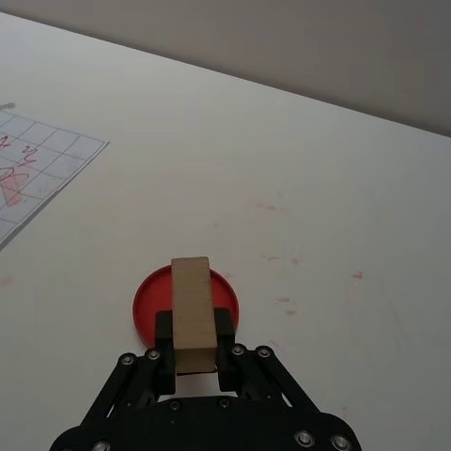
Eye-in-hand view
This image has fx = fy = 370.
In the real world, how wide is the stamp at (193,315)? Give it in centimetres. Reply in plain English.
The stamp at (193,315) is approximately 1.8 centimetres in width.
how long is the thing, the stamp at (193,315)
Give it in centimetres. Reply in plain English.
The span of the stamp at (193,315) along its longest direction is 5.1 centimetres.
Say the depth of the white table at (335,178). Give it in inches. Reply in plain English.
From the lens, the white table at (335,178) is about 12.9 inches away.
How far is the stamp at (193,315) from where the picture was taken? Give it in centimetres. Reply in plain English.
The camera sees the stamp at (193,315) at a depth of 16.1 centimetres.
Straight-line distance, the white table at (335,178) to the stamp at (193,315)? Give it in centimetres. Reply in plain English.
A string stretched from the white table at (335,178) to the stamp at (193,315) would measure 22.8 centimetres.
